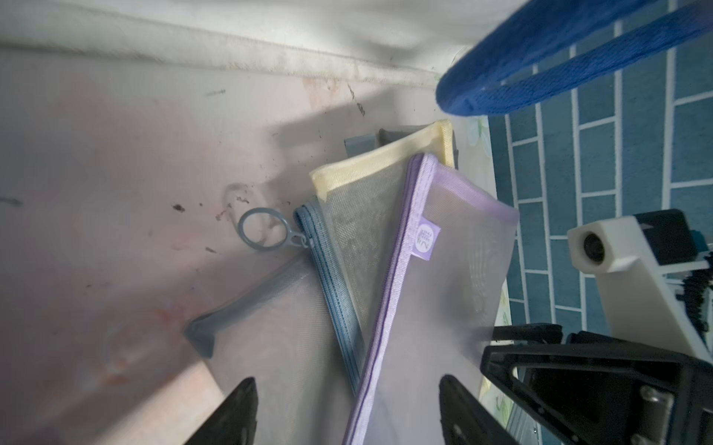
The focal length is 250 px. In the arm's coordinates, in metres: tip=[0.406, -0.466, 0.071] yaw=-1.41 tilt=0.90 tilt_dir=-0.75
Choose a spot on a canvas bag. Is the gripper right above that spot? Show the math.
Canvas bag: at (231, 35)
Spot straight below the gripper: (279, 343)
Offset right in the picture ≈ -0.034 m
Offset up in the picture ≈ 0.125 m
Picture right, in the arm's axes = (cos(yaw), sin(yaw)) = (cos(-1.41), sin(-1.41)) = (0.160, -0.987)
Picture up, in the arm's axes = (-sin(yaw), cos(yaw)) = (0.987, 0.160)
Move = offset right × picture right + offset up × picture up = -0.034 × (0.160, -0.987) + 0.125 × (0.987, 0.160) = (0.118, 0.054) m
Goal = tip + move = (0.406, -0.466) + (0.118, 0.054) = (0.524, -0.412) m
Distance to move = √(0.118² + 0.054²) = 0.130 m
Lined up (within 0.02 m)? 0.130 ≥ 0.02, so no
